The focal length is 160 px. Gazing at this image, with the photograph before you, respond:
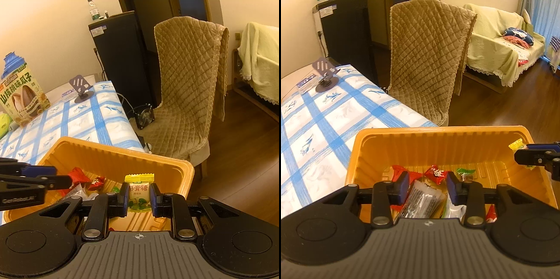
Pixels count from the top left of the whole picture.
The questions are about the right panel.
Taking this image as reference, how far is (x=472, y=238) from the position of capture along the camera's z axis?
4.9 cm

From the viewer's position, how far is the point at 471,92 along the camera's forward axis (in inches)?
64.06

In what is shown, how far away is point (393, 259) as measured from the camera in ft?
0.13

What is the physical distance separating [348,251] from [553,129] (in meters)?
1.99

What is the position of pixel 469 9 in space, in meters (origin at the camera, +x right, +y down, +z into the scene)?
(0.503, -1.408, 1.243)

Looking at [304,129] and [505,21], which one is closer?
[304,129]

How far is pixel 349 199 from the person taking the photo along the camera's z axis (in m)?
0.08

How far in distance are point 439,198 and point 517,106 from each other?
5.642 feet

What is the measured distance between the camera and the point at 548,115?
4.817 ft

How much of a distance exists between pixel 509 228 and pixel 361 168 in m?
0.19

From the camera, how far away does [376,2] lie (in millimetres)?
1844

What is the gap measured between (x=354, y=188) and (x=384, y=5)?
2772mm

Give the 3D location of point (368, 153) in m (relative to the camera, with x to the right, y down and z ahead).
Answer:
(-0.076, 0.020, 0.224)

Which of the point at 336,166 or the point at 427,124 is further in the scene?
the point at 427,124

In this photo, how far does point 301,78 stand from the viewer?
0.49 m

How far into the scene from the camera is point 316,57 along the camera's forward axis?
877 millimetres

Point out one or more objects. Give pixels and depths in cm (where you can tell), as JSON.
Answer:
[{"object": "small red candy", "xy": [436, 173], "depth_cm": 24.1}, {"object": "green-wrapped sweet", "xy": [465, 172], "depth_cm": 24.0}, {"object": "orange tray", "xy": [454, 139], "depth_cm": 23.3}, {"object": "clear-and-silver packet", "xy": [424, 200]}, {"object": "yellow candy", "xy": [516, 145], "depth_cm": 17.9}]

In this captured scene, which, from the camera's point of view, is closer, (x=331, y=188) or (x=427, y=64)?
(x=331, y=188)
